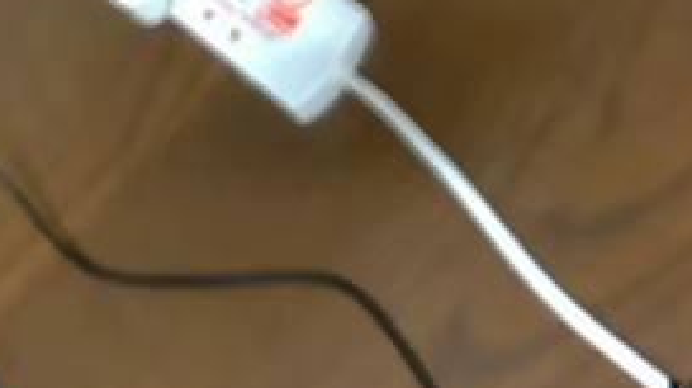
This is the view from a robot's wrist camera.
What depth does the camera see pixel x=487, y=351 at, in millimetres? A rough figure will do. 378 mm
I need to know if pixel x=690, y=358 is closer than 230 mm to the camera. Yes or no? no
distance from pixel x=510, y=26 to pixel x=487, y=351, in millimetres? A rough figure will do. 159 mm
